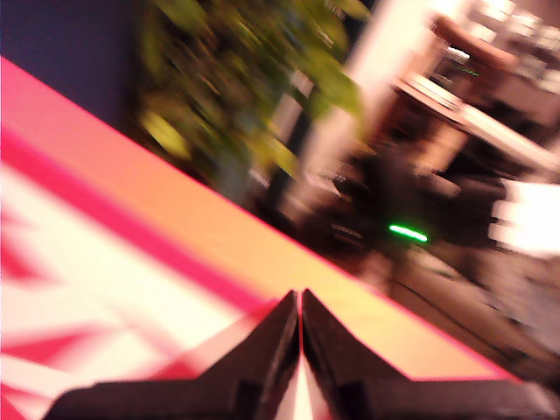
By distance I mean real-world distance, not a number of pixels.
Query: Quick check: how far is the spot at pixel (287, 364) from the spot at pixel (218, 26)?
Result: About 0.521 m
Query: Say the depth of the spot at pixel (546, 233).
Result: About 0.372 m
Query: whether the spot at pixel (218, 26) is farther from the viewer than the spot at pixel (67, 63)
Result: Yep
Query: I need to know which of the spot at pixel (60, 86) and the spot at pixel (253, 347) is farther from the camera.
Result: The spot at pixel (60, 86)
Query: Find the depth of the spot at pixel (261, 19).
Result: About 0.546 m
